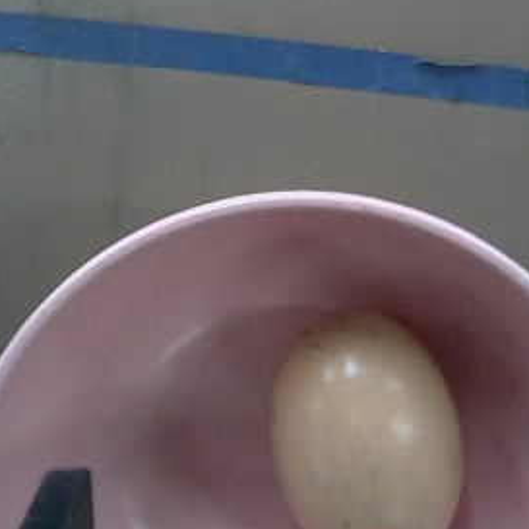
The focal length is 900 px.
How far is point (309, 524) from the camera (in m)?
0.196
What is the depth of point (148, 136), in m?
0.224
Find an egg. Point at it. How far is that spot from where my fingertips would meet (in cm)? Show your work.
Where the fingertips would meet: at (316, 501), depth ≈ 16.0 cm
Egg: at (369, 440), depth ≈ 19.2 cm
Ahead = object depth − fingertip depth = 19.2 − 16.0 = 3.2 cm
Right of the fingertips ≈ 1.4 cm
Down from the fingertips ≈ -0.1 cm
Straight-line distance = √(ahead² + right² + down²) = √(3.2² + 1.4² + (-0.1)²) = 3.5 cm
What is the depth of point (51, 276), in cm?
22.6
